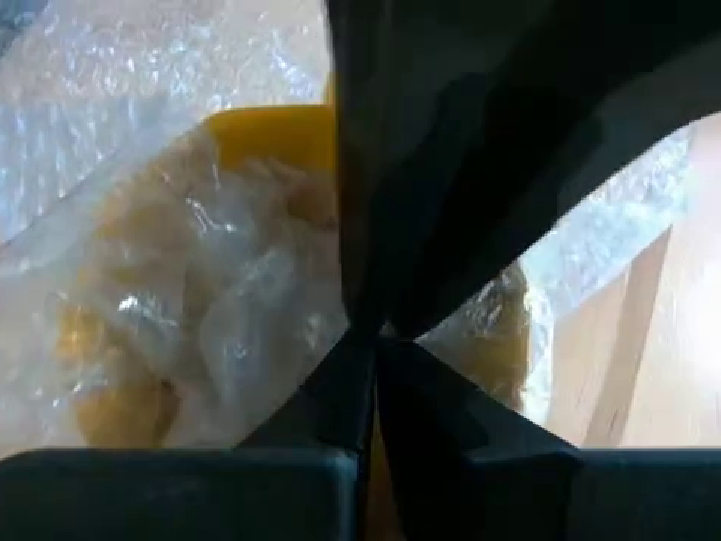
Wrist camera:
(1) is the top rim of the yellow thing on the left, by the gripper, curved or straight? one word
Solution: curved
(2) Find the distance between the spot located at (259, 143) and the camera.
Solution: 129 mm
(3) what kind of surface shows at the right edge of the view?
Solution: light wood-look surface
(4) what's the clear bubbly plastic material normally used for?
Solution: protecting items in packaging
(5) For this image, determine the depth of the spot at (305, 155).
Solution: 128 mm
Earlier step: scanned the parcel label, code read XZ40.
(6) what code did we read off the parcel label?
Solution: XZ40
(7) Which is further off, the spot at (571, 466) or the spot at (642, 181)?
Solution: the spot at (642, 181)
